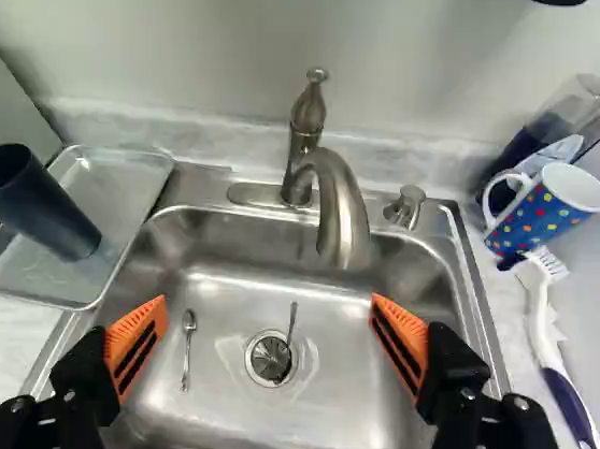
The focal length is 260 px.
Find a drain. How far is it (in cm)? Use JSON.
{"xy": [269, 358], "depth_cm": 54.5}
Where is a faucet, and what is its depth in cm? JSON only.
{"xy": [343, 243], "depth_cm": 22.9}
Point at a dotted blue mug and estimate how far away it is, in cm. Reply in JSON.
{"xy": [553, 202], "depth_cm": 32.7}
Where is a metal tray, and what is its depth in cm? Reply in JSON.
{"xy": [113, 184], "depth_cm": 51.0}
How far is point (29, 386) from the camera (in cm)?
32.2
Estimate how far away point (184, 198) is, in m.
0.49
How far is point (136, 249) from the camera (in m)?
0.44
